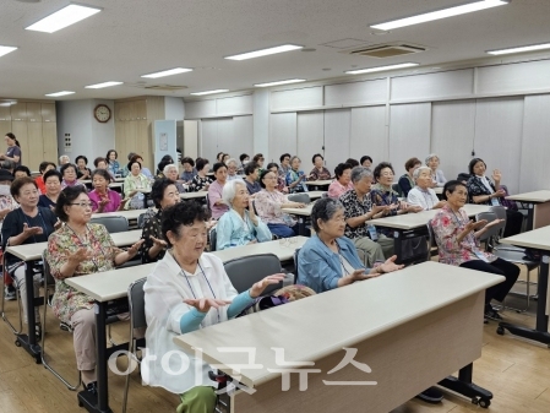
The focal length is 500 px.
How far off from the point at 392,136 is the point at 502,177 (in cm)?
215

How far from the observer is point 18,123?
14.0 metres

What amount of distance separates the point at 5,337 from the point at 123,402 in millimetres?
1649

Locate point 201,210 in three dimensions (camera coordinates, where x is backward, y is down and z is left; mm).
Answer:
(-2326, 17, 349)

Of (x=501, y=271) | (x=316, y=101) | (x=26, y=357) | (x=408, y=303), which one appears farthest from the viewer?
(x=316, y=101)

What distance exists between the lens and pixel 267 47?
21.7 feet

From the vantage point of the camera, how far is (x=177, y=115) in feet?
46.8

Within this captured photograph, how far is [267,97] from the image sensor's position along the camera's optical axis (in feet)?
39.4

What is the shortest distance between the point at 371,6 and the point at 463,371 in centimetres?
333

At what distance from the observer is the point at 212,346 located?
176cm

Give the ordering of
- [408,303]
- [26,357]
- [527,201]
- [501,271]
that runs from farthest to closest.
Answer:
[527,201] → [501,271] → [26,357] → [408,303]

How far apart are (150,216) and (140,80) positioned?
6996mm

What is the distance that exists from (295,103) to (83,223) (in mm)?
8883

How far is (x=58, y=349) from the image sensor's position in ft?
11.9

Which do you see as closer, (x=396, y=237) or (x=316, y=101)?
(x=396, y=237)

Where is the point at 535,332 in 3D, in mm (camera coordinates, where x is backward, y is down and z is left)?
(-3917, 962, -1984)

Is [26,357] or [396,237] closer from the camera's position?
[26,357]

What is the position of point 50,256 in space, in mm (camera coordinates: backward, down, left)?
(-2919, 304, 1358)

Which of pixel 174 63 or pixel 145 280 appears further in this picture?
pixel 174 63

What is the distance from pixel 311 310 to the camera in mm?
2154

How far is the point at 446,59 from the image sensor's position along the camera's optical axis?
826 cm

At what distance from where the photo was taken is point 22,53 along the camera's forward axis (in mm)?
6775

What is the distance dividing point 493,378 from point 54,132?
1430cm
